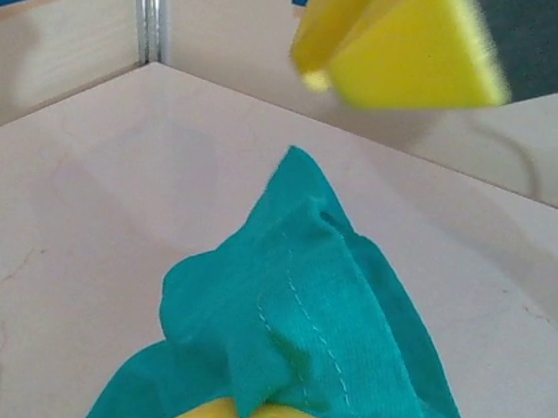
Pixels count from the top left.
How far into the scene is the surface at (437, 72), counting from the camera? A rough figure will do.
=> Approximately 12 cm
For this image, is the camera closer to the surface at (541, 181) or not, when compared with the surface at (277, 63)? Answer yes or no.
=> Yes
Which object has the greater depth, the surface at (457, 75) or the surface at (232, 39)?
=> The surface at (232, 39)
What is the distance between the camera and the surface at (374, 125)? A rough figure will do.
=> Approximately 74 cm
